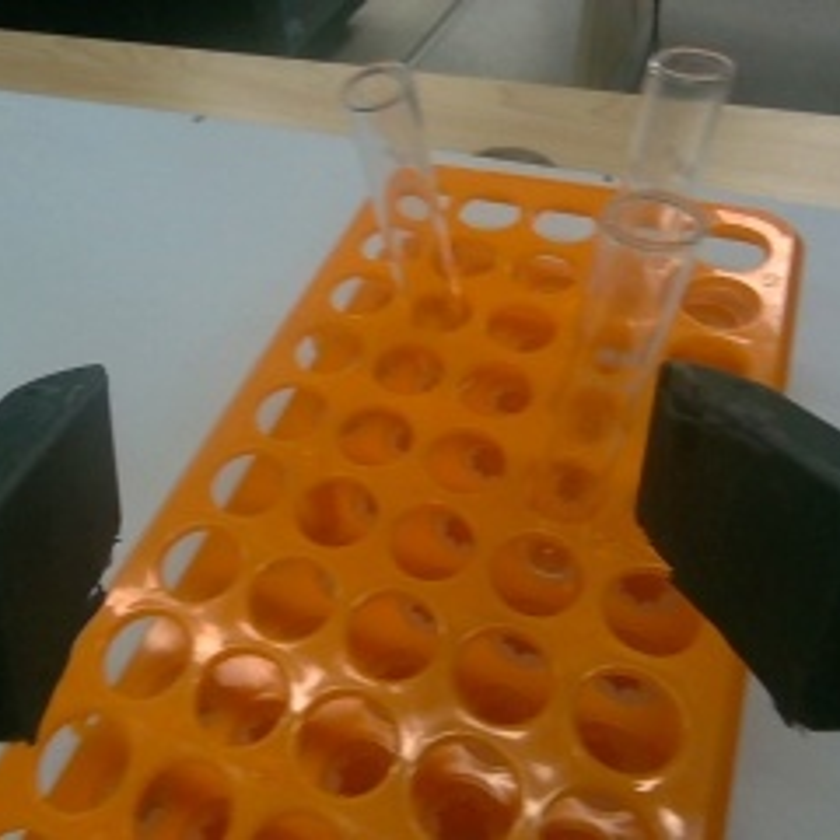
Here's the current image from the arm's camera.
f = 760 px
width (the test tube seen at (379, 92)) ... 14 millimetres
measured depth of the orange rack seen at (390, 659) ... 149 millimetres
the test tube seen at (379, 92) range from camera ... 151 millimetres
